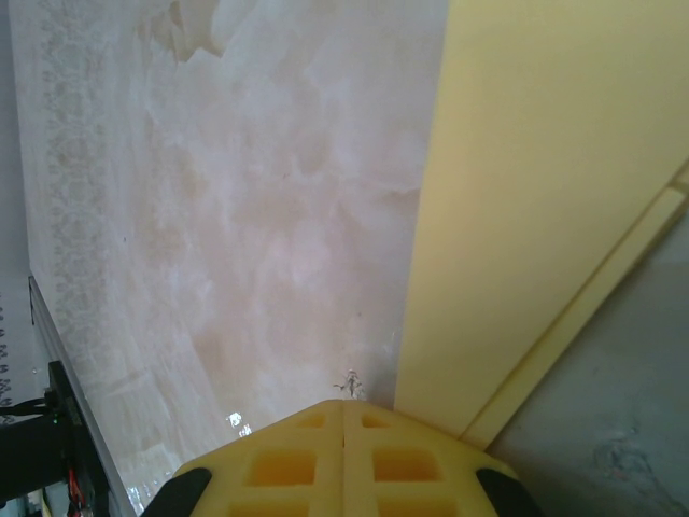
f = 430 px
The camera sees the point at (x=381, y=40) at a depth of 3.1 in.
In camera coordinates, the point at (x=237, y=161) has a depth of 4.8 in.
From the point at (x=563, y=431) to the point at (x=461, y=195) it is 1.5 in.
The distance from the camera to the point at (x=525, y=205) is 2.4 in.
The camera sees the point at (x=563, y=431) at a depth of 2.4 in.
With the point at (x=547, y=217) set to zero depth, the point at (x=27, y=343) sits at 19.4 in.
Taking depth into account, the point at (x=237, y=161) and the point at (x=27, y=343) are 23.4 in apart.
